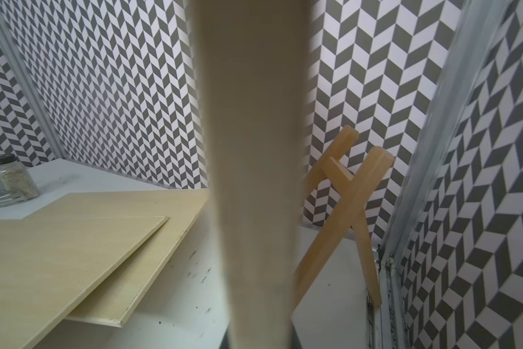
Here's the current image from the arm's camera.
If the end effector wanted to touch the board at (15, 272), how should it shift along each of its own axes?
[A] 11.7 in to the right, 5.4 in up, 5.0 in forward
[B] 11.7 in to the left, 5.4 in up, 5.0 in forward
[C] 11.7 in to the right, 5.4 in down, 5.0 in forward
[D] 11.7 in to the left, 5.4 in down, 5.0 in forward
[D] 11.7 in to the left, 5.4 in down, 5.0 in forward
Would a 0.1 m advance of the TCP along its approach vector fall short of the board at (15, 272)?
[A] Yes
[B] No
[A] Yes
